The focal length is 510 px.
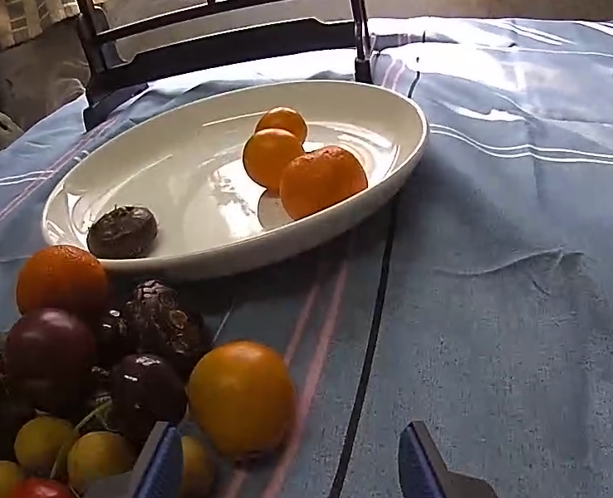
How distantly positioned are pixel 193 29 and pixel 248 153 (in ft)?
3.854

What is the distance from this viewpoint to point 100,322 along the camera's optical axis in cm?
20.8

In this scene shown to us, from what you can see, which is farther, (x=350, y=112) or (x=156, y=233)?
(x=350, y=112)

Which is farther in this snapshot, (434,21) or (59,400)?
(434,21)

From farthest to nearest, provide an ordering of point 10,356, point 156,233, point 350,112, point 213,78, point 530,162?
point 213,78
point 350,112
point 530,162
point 156,233
point 10,356

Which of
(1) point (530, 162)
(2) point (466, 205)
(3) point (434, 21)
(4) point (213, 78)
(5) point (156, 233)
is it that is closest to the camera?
(2) point (466, 205)

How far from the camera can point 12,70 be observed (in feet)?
4.851

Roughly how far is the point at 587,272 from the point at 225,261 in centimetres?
15.8

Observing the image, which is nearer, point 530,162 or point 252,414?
point 252,414

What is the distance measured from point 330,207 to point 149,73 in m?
0.479

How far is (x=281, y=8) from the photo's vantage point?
1226mm

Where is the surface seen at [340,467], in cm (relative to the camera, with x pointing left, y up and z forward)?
(-1.1, -7.2, 15.7)

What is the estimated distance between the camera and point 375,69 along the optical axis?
0.548 m

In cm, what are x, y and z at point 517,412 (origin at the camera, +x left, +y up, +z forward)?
(-7.3, -5.5, 15.9)

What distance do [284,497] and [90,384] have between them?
0.086 m

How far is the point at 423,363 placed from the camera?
188mm

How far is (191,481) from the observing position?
5.77 inches

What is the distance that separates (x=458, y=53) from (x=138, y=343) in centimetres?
52.2

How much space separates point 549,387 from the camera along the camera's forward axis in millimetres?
164

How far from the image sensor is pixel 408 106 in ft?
1.083

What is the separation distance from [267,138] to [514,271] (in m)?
0.167

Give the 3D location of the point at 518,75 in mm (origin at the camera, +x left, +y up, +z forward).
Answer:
(-216, 182, 473)

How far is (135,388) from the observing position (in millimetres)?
158
